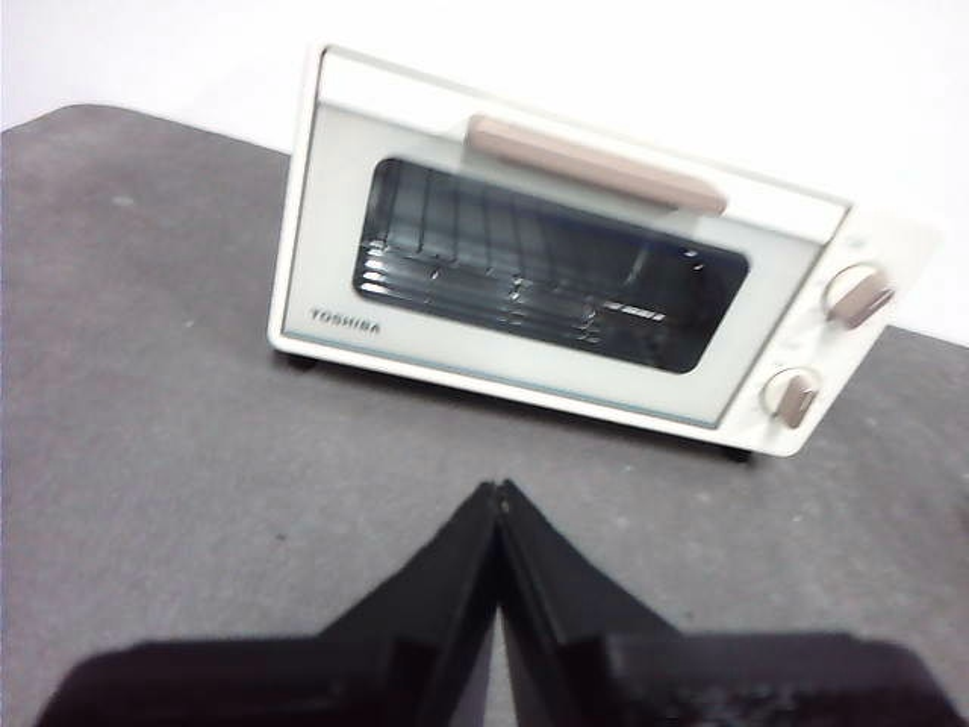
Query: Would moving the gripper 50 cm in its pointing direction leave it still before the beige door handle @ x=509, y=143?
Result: no
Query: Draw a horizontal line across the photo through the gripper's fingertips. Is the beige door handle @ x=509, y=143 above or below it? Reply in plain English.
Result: The beige door handle @ x=509, y=143 appears above the gripper's fingertips in the photo.
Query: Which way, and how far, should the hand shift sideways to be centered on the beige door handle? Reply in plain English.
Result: Lining my fingers up with the beige door handle takes a sideways move of 0.5 cm to the right.
